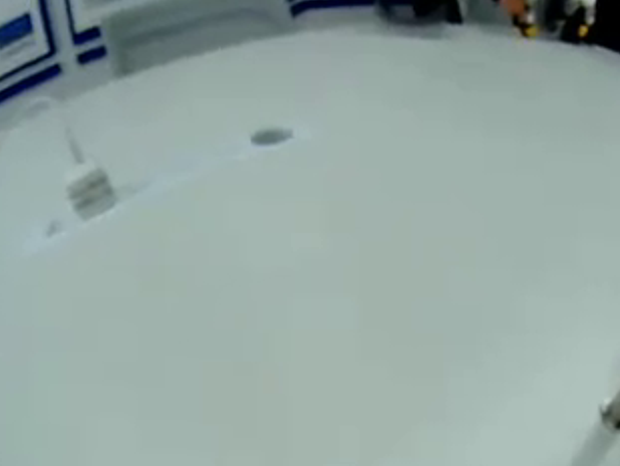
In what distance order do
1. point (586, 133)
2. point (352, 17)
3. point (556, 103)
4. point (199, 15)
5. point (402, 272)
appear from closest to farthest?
1. point (402, 272)
2. point (586, 133)
3. point (556, 103)
4. point (199, 15)
5. point (352, 17)

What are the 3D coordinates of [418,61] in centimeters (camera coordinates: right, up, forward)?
(17.2, 30.1, 67.3)

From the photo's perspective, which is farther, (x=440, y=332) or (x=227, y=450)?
(x=440, y=332)

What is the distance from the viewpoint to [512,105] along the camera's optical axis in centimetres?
48.5

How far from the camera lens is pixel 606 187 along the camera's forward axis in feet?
1.039

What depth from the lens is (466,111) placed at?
1.491 ft

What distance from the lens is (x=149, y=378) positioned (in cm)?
18.8

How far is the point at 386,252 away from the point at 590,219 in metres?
0.170

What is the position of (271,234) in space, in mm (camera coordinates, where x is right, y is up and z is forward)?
(-24, 0, 273)

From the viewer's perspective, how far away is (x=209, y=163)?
14.55 inches

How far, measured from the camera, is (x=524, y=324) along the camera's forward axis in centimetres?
19.6

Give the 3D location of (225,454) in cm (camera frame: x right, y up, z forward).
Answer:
(-3.6, -8.7, 15.3)

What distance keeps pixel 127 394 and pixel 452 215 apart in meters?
0.226

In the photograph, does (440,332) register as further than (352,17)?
No

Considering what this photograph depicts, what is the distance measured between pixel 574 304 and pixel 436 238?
0.308ft

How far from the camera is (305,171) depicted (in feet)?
1.116

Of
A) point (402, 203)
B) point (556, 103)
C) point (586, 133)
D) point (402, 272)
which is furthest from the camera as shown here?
point (556, 103)

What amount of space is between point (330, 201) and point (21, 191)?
1.166 ft

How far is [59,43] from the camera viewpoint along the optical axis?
153.0 centimetres

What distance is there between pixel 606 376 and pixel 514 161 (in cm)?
23.2

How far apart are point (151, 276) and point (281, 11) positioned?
0.899m

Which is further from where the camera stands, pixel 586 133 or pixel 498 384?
pixel 586 133

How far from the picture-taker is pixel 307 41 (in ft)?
2.841
